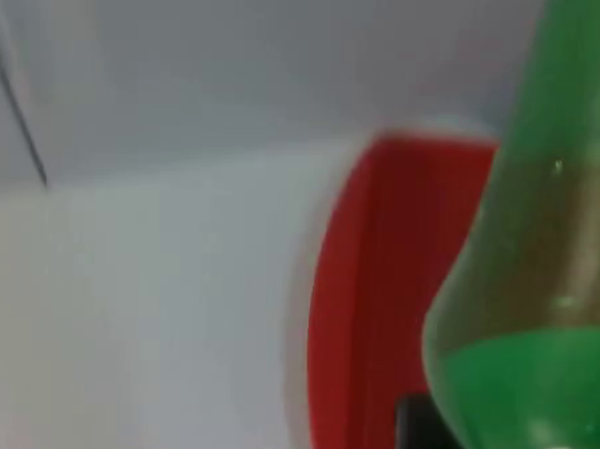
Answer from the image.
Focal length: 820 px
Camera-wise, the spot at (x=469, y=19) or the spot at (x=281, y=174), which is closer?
the spot at (x=469, y=19)
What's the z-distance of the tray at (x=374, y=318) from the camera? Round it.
47 cm
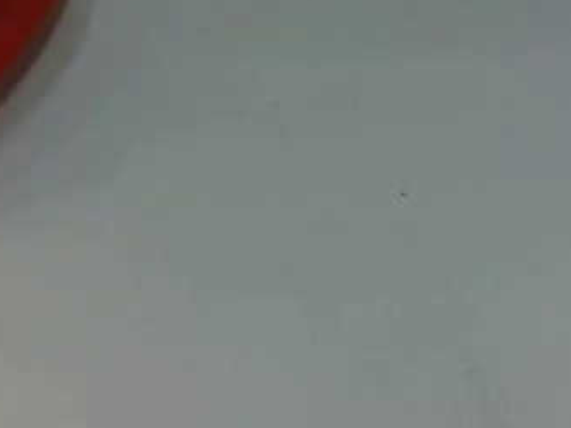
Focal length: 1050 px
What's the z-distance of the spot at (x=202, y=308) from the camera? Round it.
49 cm
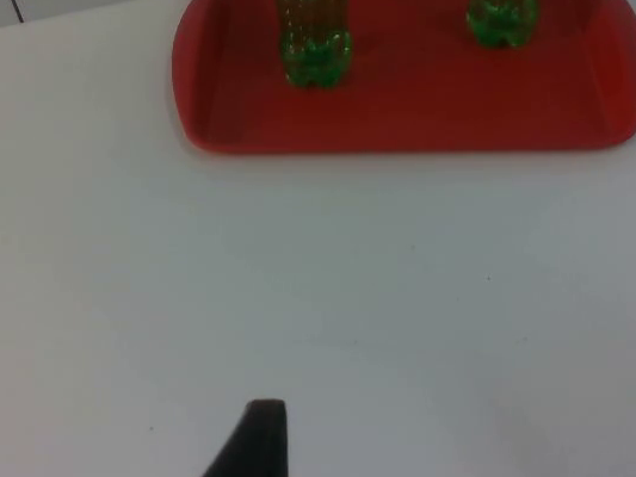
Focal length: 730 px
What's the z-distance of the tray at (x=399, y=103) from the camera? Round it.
60 cm
